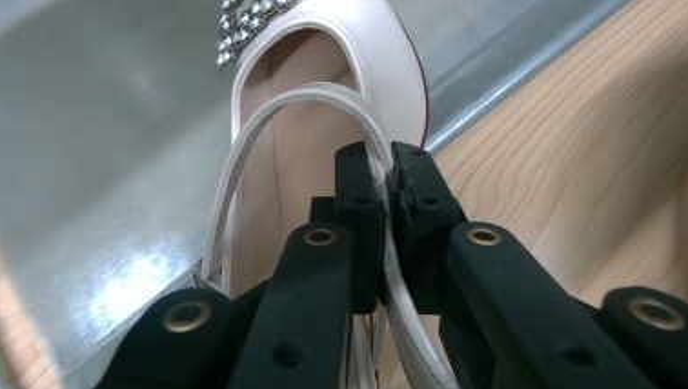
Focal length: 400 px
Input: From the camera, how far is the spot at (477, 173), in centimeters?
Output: 18.4
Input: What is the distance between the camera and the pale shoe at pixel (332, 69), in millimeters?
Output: 166
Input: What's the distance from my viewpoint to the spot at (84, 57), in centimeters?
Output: 22.1
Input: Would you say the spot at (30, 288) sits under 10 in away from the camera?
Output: Yes.
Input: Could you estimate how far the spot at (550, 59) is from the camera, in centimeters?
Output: 19.0
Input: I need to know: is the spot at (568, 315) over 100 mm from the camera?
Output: No.
